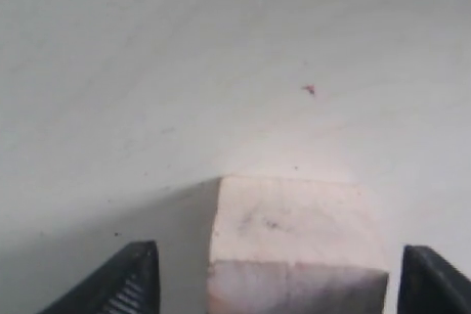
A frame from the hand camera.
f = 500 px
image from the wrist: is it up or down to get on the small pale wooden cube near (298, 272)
Up

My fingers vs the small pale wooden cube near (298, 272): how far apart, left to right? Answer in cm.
Right by 0.2 centimetres

